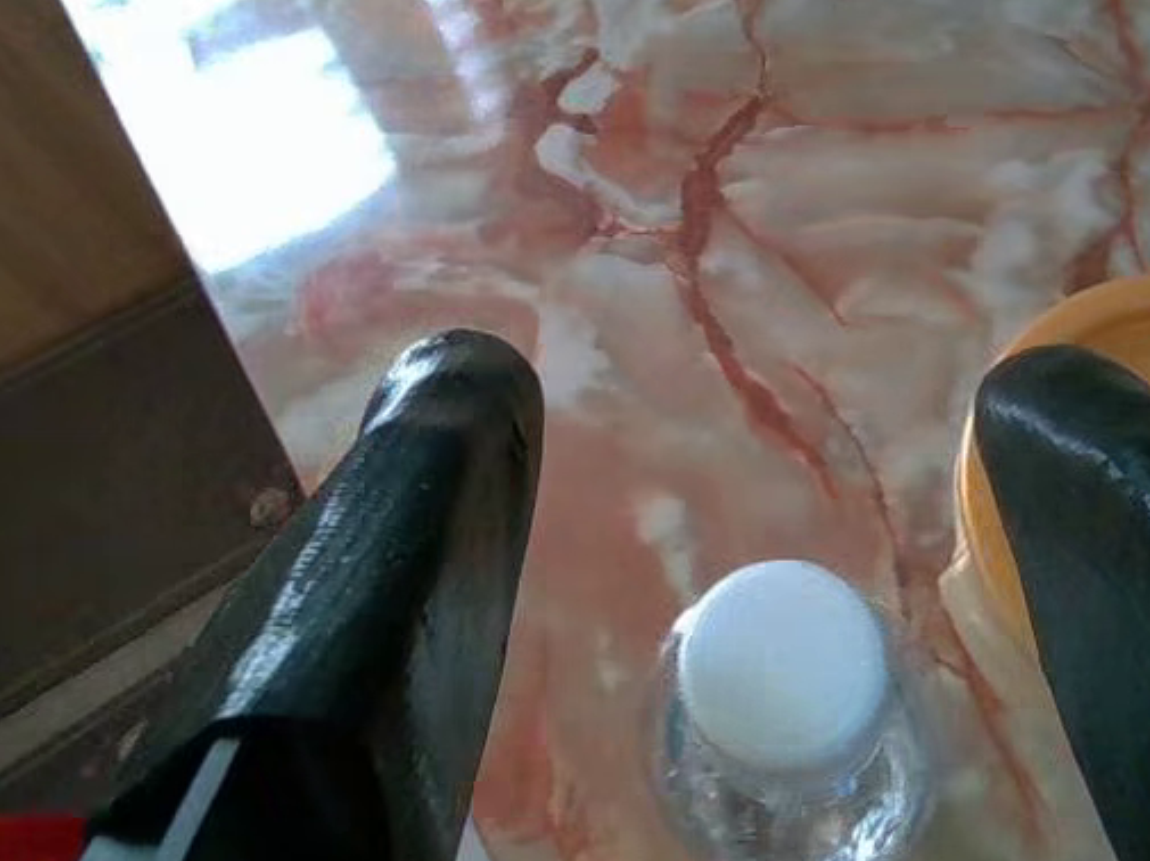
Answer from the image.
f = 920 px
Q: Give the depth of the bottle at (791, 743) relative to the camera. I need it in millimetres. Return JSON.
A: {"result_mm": 109}
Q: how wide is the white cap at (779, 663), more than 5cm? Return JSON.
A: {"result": false}
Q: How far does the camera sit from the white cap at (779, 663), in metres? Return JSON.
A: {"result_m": 0.114}
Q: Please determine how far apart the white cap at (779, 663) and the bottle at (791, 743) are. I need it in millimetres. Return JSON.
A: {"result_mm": 9}
